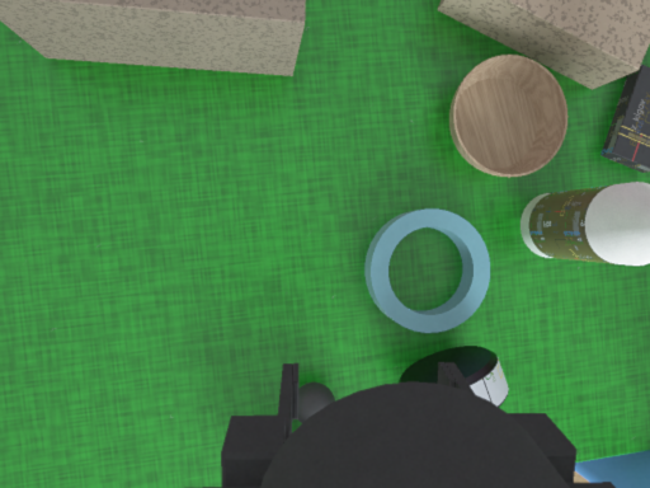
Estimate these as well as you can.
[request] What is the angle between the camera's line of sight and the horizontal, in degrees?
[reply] 82 deg
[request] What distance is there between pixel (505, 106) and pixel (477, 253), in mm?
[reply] 138 mm
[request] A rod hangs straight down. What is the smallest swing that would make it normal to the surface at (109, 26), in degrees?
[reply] 90 deg
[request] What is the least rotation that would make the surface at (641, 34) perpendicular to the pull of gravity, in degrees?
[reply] 0 deg
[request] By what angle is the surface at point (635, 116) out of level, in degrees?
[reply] 0 deg
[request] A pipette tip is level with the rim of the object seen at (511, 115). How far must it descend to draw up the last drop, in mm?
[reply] 30 mm
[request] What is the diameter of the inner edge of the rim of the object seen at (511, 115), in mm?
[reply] 98 mm
